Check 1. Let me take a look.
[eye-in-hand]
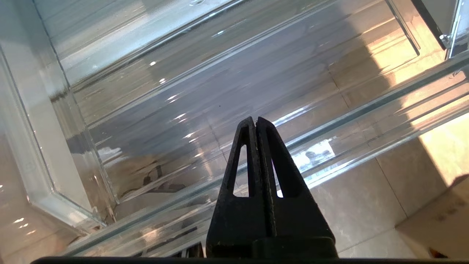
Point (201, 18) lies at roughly 33.1 centimetres from the camera.
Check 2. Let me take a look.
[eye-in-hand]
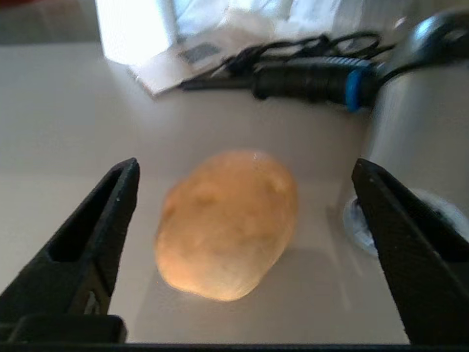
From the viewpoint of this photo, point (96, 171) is 22.7 centimetres away.
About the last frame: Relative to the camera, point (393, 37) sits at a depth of 30.7 centimetres.
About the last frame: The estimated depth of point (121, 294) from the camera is 15.1 centimetres.
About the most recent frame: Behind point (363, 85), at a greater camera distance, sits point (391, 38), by 7.5 centimetres.
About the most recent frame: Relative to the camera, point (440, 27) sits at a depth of 19.9 centimetres.
